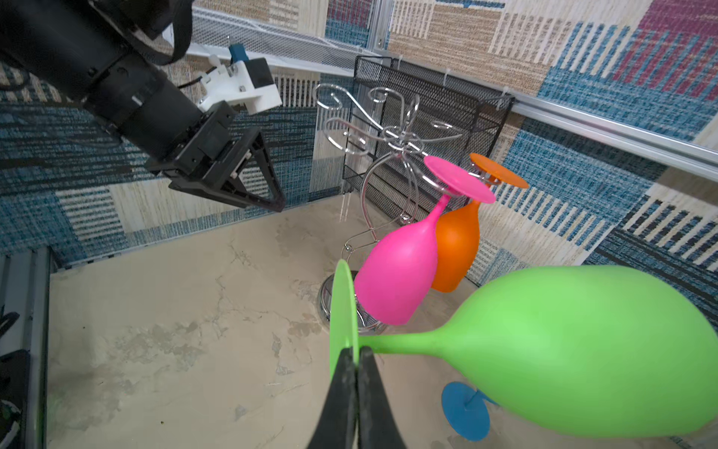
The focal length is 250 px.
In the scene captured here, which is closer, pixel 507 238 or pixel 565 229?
pixel 565 229

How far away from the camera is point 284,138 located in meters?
0.678

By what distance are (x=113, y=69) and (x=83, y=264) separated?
517 millimetres

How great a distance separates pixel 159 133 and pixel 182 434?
335 millimetres

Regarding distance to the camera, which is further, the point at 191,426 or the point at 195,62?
the point at 195,62

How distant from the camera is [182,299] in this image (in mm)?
446

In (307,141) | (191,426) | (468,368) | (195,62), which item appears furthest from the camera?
(307,141)

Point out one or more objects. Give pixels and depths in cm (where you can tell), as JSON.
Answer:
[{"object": "pink bowl", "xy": [400, 272], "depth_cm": 26.4}, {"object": "blue glass", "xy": [464, 412]}]

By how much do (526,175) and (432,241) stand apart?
0.391m

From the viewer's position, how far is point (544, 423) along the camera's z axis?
0.089 meters

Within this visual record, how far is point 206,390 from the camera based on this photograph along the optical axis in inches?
13.74

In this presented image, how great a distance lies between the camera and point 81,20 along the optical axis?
0.513ft

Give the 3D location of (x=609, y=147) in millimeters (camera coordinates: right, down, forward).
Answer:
(426, -116, 422)

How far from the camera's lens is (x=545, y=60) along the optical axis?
450 mm

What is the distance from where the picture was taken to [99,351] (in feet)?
1.182

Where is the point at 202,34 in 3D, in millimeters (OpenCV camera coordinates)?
(-262, -300, 432)

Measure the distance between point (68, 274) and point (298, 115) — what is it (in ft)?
1.795

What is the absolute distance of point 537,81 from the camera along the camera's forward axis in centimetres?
46.8
